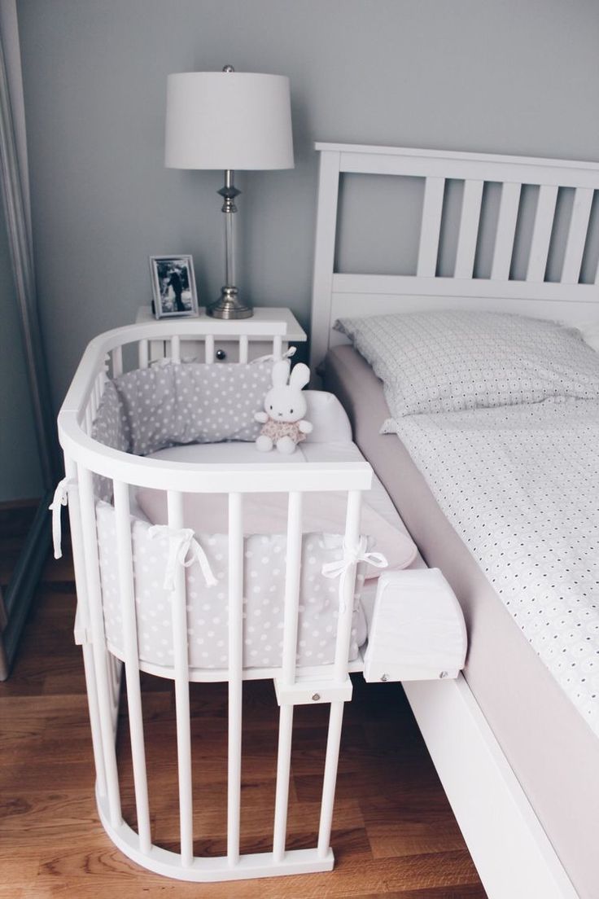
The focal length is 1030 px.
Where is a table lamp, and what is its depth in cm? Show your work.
Location: (229, 143)
Edge pixels: (227, 66), (231, 317)
Size in the image = √((231 - 227)² + (317 - 66)²) = 251 px
Real size ≈ 65.8 cm
Depth = focal length × real size / size in the image = 1030 × 65.8 / 251 = 270.0 cm
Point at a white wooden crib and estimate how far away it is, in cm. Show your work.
Location: (180, 665)
Edge pixels: (157, 323), (238, 876)
Size in the image = √((238 - 157)² + (876 - 323)²) = 559 px
Real size ≈ 105.6 cm
Depth = focal length × real size / size in the image = 1030 × 105.6 / 559 = 194.6 cm
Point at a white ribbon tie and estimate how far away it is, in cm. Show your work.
Location: (57, 511)
Edge pixels: (54, 559), (63, 477)
Size in the image = √((63 - 54)² + (559 - 477)²) = 82 px
Real size ≈ 15.1 cm
Depth = focal length × real size / size in the image = 1030 × 15.1 / 82 = 189.7 cm
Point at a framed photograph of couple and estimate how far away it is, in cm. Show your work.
Location: (173, 286)
Edge pixels: (169, 256), (178, 316)
Size in the image = √((178 - 169)² + (316 - 256)²) = 61 px
Real size ≈ 17.2 cm
Depth = focal length × real size / size in the image = 1030 × 17.2 / 61 = 290.4 cm
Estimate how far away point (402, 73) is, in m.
3.012
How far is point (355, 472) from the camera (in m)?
1.789
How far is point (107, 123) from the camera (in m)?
2.944
